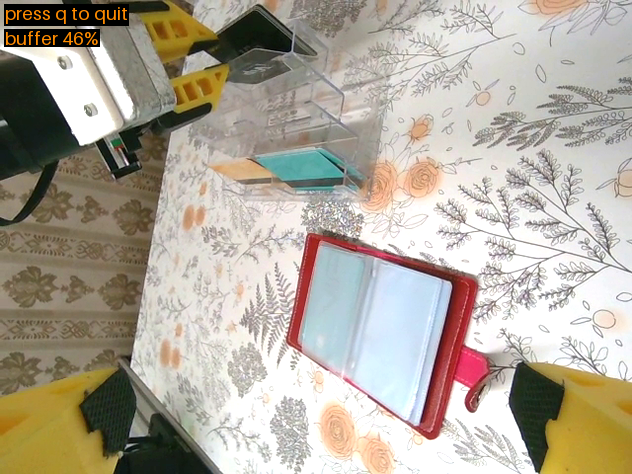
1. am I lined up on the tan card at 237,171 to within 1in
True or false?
False.
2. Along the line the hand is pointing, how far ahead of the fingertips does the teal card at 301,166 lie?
About 9.6in.
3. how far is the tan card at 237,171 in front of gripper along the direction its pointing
About 12.9in.
